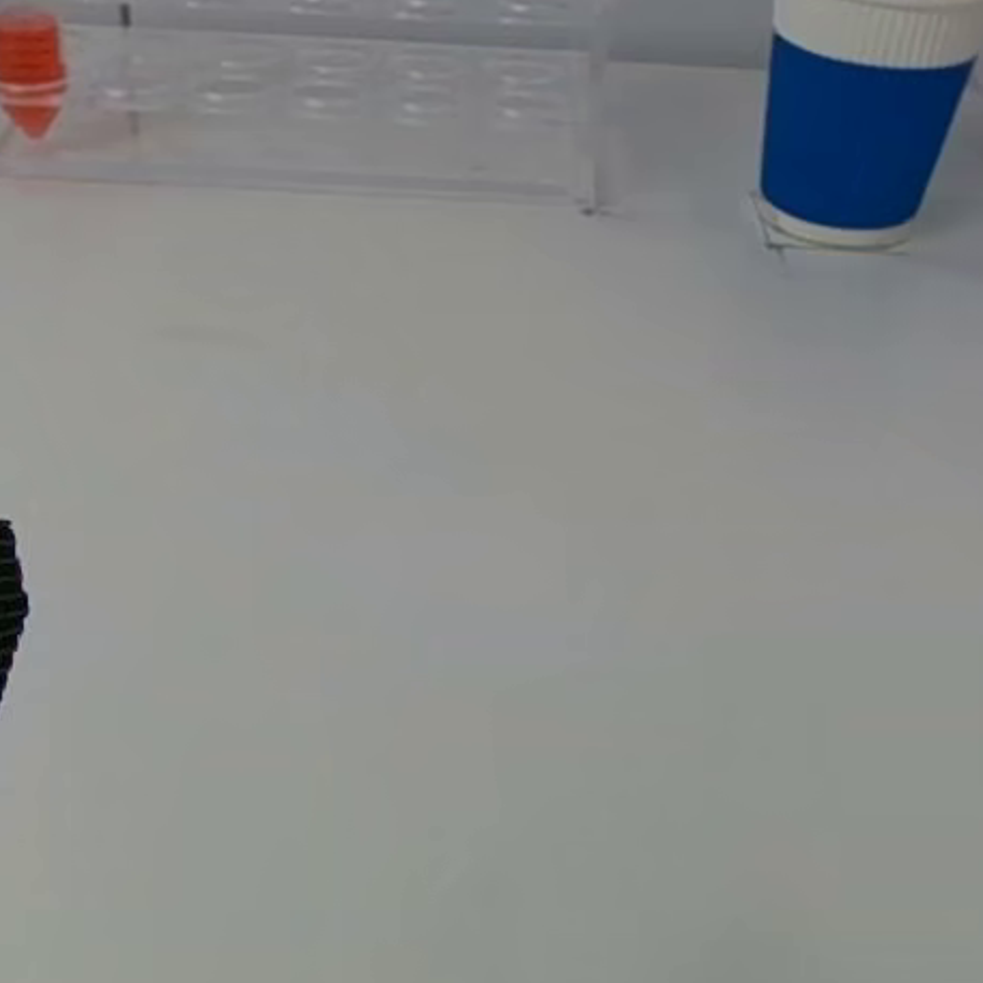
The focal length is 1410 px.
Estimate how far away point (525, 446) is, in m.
0.393
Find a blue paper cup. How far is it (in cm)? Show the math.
Pixel: (872, 52)
Edge pixels: (769, 83), (958, 98)
Span in pixels = sqrt((958 - 769)^2 + (98 - 83)^2) = 190 px
Actual span: about 6.3 cm
Distance = focal length * actual span / span in pixels = 1410 * 6.3 / 190 = 46.8 cm
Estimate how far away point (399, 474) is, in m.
0.379
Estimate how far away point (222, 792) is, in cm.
28.6
